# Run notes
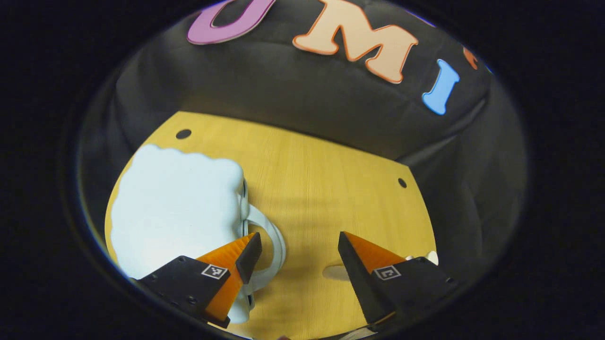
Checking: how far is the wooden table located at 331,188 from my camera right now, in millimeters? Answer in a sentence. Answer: Its depth is about 408 mm.
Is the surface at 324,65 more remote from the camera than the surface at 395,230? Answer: no
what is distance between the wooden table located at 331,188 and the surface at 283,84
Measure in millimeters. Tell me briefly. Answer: 366 mm or so.
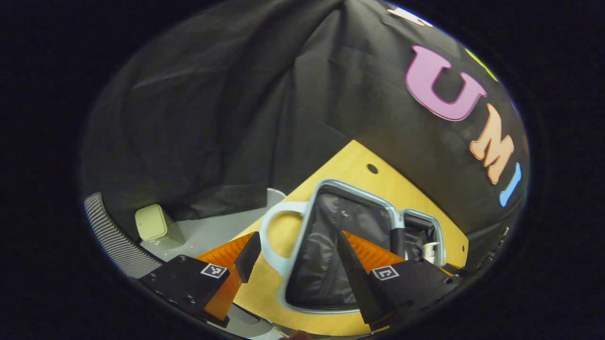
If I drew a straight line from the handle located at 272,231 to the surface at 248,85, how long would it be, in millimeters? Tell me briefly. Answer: Straight line: 546 mm.
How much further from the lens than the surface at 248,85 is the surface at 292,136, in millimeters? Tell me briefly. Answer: 323 mm farther.
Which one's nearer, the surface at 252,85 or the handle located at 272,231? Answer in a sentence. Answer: The handle located at 272,231 is the nearer one.
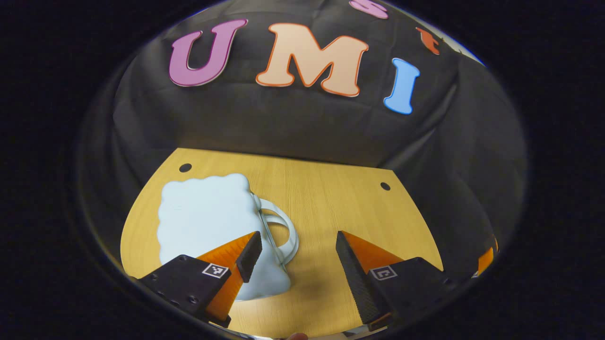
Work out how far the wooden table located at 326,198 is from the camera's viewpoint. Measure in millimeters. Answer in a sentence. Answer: I'd estimate 506 mm.
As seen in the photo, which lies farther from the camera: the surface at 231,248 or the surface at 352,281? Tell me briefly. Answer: the surface at 231,248
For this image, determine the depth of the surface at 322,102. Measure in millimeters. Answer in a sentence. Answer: I'd estimate 447 mm.
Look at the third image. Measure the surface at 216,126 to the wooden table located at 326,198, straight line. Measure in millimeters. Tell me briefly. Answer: Roughly 504 mm in a straight line.
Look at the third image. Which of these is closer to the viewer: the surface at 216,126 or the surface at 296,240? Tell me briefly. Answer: Should be the surface at 296,240.
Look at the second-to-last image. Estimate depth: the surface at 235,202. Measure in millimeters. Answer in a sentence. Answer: It's roughly 844 mm from the lens.
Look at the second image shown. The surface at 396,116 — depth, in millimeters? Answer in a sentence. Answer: I'd estimate 481 mm.
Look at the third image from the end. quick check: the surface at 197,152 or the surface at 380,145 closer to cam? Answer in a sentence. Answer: The surface at 197,152 is in front.
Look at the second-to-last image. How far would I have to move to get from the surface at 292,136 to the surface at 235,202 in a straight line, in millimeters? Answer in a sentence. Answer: They're about 555 mm apart.
